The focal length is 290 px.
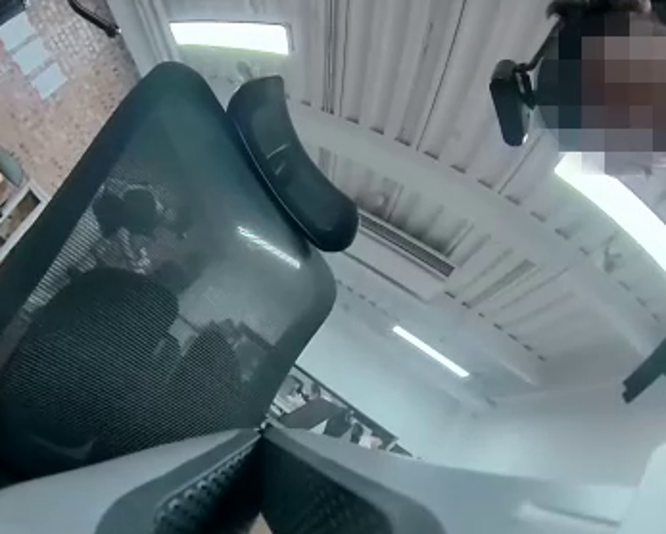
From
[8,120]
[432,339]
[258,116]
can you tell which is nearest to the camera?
[258,116]

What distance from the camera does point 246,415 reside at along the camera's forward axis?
0.410 metres

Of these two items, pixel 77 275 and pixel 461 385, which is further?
pixel 461 385

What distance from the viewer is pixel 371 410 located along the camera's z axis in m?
3.990

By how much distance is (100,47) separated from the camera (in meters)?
1.707

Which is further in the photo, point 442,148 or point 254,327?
point 442,148

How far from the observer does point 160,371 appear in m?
0.283

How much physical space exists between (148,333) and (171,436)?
151mm

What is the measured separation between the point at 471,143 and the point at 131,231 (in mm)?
2304

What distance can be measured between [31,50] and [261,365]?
9.796ft

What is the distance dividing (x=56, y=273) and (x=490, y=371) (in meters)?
4.475

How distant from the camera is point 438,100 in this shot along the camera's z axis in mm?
1898

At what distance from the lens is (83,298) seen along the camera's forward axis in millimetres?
205

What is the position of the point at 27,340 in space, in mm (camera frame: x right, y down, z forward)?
(-259, 65, 157)

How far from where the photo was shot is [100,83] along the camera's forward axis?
6.213 feet

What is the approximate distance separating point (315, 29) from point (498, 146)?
1522mm

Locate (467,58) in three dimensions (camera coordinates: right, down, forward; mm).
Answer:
(881, -1245, 1573)

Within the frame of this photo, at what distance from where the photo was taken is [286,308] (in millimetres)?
482

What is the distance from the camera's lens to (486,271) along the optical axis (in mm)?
2871

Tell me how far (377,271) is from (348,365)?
1.598 m

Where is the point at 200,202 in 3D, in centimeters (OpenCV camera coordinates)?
(-16.1, -8.3, 32.9)

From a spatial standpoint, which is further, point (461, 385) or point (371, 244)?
point (461, 385)

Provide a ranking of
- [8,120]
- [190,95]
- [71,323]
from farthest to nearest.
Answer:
[8,120]
[190,95]
[71,323]
